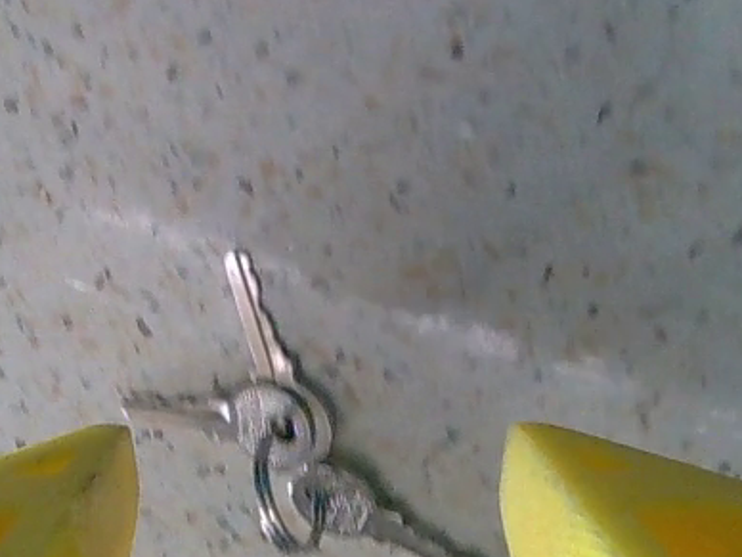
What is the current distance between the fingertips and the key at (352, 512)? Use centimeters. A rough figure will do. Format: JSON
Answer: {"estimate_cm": 5}
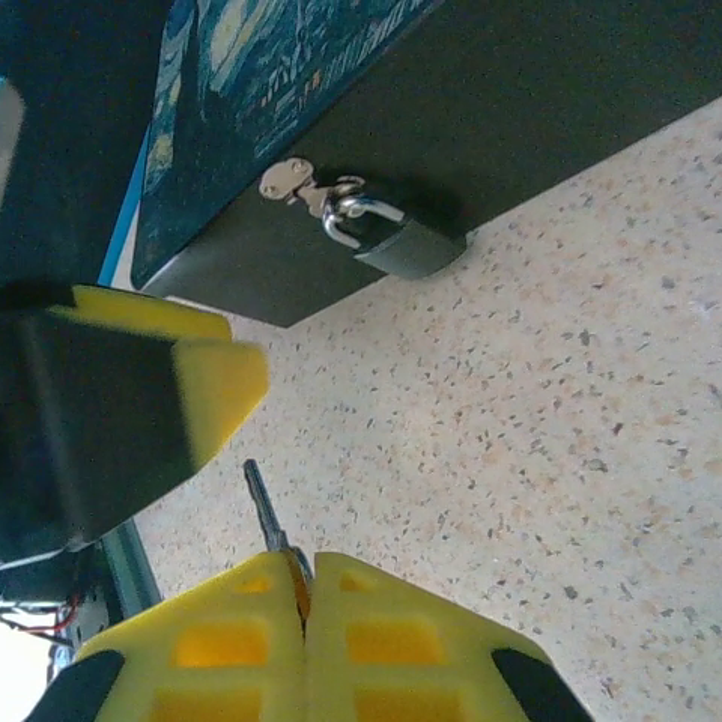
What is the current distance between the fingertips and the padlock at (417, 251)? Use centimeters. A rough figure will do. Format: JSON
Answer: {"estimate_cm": 15}
